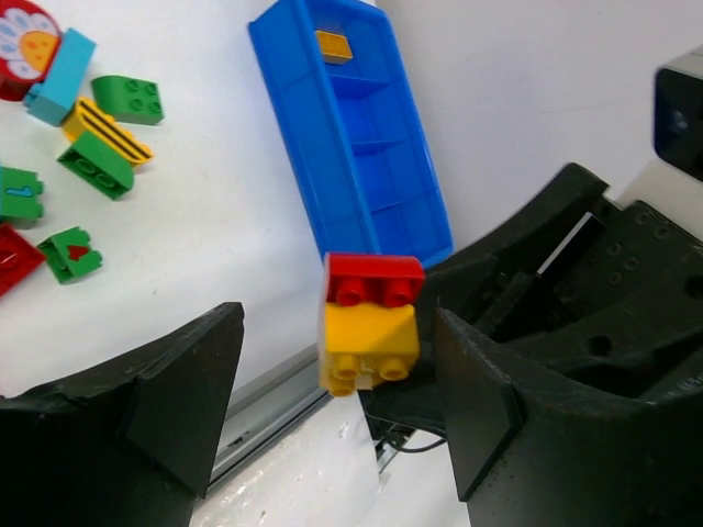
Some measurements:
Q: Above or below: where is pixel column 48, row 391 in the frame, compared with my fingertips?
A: below
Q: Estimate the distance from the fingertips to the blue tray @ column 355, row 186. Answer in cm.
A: 32
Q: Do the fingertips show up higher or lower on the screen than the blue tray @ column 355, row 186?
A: lower
